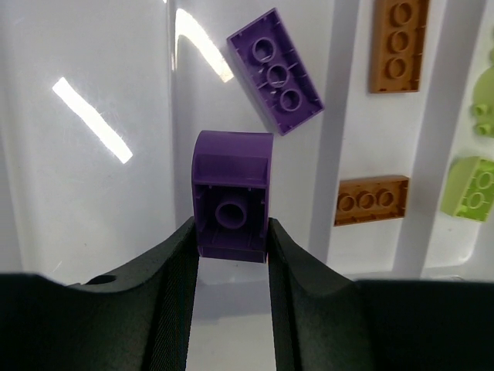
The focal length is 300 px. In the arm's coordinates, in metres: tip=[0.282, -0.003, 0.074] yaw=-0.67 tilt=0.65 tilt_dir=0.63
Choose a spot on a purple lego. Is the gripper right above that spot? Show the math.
Purple lego: pixel (230, 161)
Spot straight below the gripper: (234, 223)
Gap right in the image ≈ -0.005 m
Gap up in the image ≈ 0.035 m
Image right, in the arm's axes = (cos(yaw), sin(yaw)) = (cos(-0.67), sin(-0.67)) = (0.784, -0.621)
Image up, in the arm's axes = (-sin(yaw), cos(yaw)) = (0.621, 0.784)
Move = gap right * image right + gap up * image up = -0.005 * (0.784, -0.621) + 0.035 * (0.621, 0.784) = (0.018, 0.031) m
Goal = tip + move = (0.282, -0.003) + (0.018, 0.031) = (0.300, 0.028) m
Distance to move = sqrt(0.018^2 + 0.031^2) = 0.036 m
Lined up (within 0.02 m)? 0.036 >= 0.02, so no
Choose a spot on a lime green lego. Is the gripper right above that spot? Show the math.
Lime green lego: pixel (468, 192)
Spot straight below the gripper: (234, 223)
Gap right in the image ≈ 0.186 m
Gap up in the image ≈ -0.006 m (as if seen from straight overhead; perspective puts the point's pixel above the landing spot)
Image right, in the arm's axes = (cos(yaw), sin(yaw)) = (cos(-0.67), sin(-0.67)) = (0.784, -0.621)
Image up, in the arm's axes = (-sin(yaw), cos(yaw)) = (0.621, 0.784)
Move = gap right * image right + gap up * image up = 0.186 * (0.784, -0.621) + (-0.006) * (0.621, 0.784) = (0.142, -0.120) m
Goal = tip + move = (0.282, -0.003) + (0.142, -0.120) = (0.424, -0.123) m
Distance to move = sqrt(0.142^2 + (-0.120)^2) = 0.186 m
Lined up (within 0.02 m)? 0.186 >= 0.02, so no
